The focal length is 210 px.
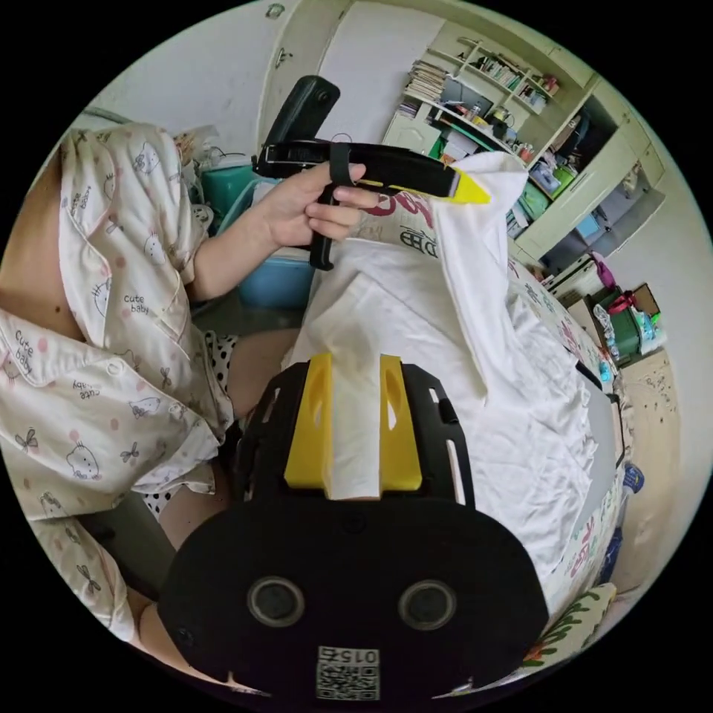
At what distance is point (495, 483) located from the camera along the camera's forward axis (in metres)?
0.256

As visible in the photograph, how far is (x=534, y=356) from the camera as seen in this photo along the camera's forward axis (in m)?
0.431

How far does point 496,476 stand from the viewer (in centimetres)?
26.2

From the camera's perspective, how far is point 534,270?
2.518 metres

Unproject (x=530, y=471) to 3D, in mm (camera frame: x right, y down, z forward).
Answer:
(341, 219, 290)

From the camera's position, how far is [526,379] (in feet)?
1.238

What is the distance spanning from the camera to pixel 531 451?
1.006 feet

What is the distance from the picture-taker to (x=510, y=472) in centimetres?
27.4

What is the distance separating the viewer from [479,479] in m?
0.251

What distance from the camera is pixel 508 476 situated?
0.269 meters
